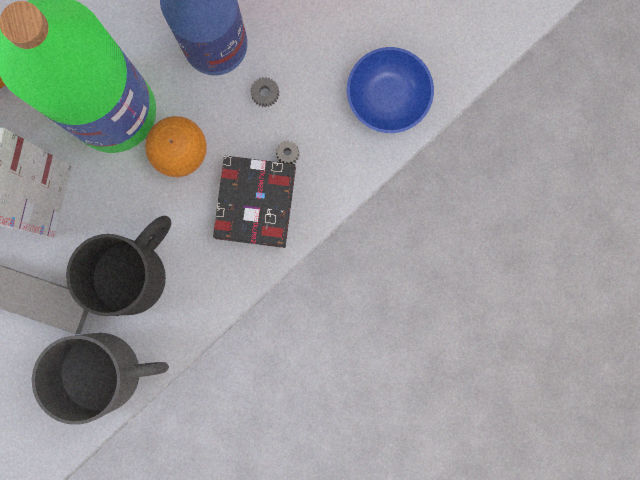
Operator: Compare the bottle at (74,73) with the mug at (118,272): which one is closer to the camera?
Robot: the bottle
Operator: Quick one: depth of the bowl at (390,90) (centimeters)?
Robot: 100.4 centimetres
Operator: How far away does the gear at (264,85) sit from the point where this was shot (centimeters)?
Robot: 99.5 centimetres
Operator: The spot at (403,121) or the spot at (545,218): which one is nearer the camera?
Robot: the spot at (403,121)
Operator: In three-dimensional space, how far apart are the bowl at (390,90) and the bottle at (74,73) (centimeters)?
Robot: 36.0 centimetres
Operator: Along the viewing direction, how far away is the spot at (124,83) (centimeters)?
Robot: 84.7 centimetres
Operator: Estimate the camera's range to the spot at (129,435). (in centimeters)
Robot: 171.3 centimetres
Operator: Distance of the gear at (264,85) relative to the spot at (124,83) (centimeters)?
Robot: 18.5 centimetres
